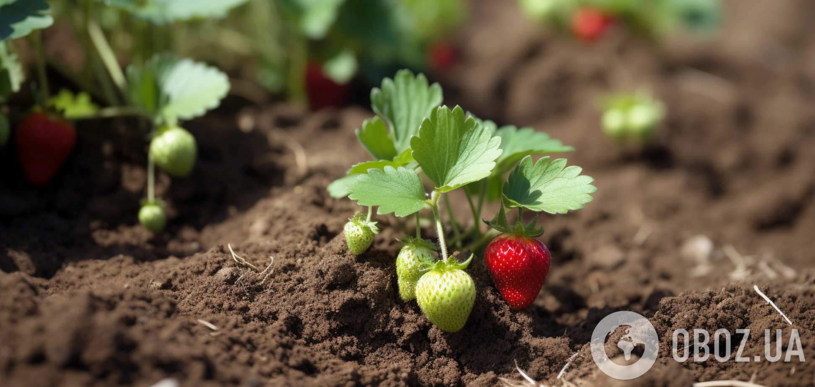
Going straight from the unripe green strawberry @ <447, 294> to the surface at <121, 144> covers 205 mm.
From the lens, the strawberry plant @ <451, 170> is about 260 mm away.
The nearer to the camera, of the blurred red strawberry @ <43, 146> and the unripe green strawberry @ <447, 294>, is the unripe green strawberry.
